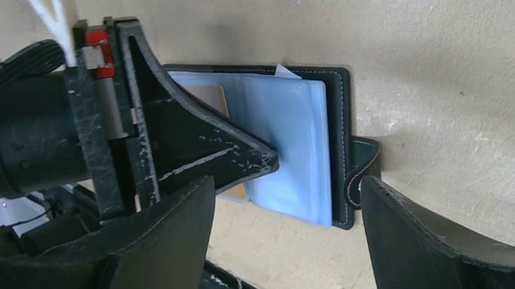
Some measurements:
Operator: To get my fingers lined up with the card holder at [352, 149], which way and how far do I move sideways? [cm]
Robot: right: 3.8 cm
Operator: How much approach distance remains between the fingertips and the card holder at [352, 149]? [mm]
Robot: approximately 55 mm
